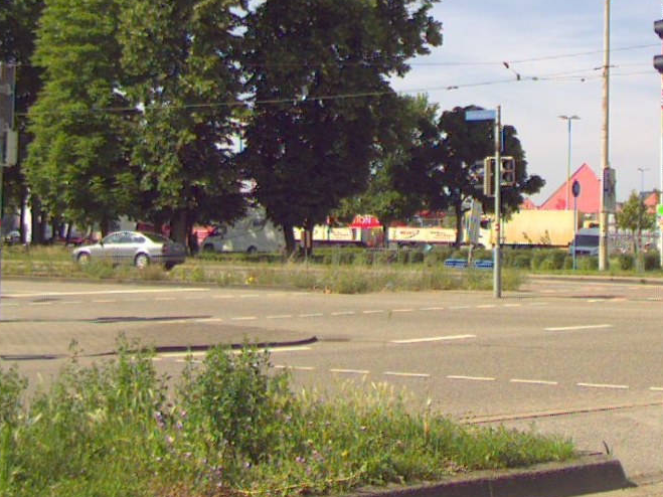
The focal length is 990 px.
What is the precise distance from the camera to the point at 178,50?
49026mm

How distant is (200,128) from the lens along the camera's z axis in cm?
5252

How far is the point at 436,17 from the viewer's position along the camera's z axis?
53224 mm

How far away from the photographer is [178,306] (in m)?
18.5

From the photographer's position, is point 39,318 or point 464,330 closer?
point 464,330

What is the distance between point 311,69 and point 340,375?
45903mm

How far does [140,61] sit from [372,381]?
142 ft

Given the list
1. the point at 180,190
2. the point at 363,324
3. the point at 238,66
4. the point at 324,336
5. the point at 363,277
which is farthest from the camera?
the point at 238,66

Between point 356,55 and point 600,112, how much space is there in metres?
18.6

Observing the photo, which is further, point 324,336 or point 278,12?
point 278,12

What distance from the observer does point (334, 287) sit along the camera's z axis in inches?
910

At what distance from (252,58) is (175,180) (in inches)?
398

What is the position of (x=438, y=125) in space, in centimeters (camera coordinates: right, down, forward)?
(616, -691, 5740)

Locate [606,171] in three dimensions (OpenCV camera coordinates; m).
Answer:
(10.28, -2.80, 37.30)

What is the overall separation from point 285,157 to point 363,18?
7.93 metres

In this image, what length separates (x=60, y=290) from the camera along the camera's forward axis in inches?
870

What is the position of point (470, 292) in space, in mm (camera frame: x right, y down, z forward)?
(3050, 932, 22011)

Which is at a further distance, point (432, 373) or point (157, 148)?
point (157, 148)

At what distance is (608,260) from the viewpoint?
41.5 metres

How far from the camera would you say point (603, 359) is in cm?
1133

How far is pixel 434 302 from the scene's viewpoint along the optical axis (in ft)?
64.1

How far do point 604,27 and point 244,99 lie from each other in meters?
21.3

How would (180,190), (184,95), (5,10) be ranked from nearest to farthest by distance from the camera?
(184,95), (180,190), (5,10)
